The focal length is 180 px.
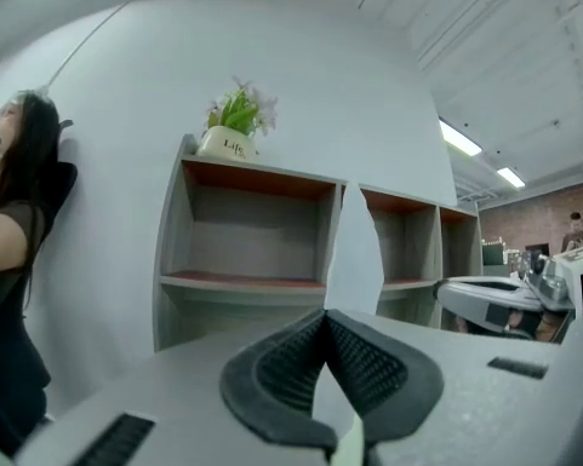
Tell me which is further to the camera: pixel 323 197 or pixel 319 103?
pixel 319 103

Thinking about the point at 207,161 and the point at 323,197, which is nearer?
the point at 207,161

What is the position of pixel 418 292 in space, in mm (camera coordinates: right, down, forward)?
(365, 182, 443)

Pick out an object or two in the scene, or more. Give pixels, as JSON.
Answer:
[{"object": "sheet", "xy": [355, 241]}]

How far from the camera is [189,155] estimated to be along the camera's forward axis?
0.307 meters

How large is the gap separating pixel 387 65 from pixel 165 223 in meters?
1.171

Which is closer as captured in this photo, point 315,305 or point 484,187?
point 315,305

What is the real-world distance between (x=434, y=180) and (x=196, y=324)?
925 mm

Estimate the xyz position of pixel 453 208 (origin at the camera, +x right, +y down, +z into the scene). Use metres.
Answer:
(0.490, -0.070, 0.421)

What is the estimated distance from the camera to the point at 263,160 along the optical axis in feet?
1.520

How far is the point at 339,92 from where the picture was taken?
0.554 metres

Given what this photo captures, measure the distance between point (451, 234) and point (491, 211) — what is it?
18.613 feet

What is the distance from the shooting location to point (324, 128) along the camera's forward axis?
1.691ft

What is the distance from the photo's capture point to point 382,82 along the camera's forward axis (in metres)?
0.618

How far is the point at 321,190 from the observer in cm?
39.9

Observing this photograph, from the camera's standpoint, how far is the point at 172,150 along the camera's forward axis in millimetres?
426

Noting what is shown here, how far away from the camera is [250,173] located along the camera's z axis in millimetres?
350

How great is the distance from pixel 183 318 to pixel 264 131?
483 mm
